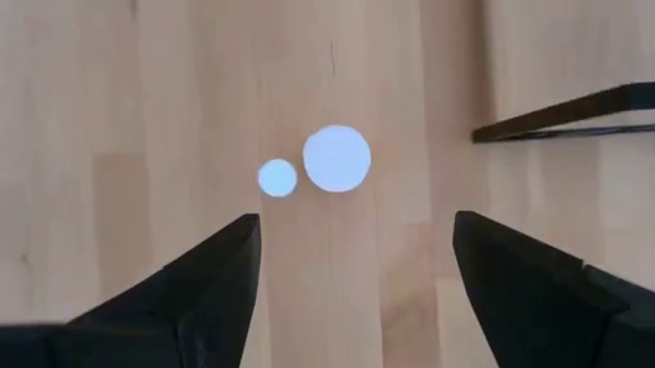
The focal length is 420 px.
Please report the distance between the lens and the surface at (313, 234). I need it in centimetres.
34.8 cm
I need to know which of the surface at (265, 34) and the surface at (226, 313) is farther from the camera.
The surface at (265, 34)
Estimate the camera's range to the surface at (67, 326). I need it in centimetres.
3.9 cm
Need depth of the surface at (61, 360) from the camera. I need it in centimetres.
3.8 cm
what depth is the surface at (199, 217) at
I need it in centimetres.
34.7 cm
Report the point-to-point distance between the surface at (61, 360) and the surface at (265, 34). I need it in centimetres.
33.3 cm
In this photo, does the surface at (194, 216) lie less than 80 cm from the point the shot was taken from?
Yes
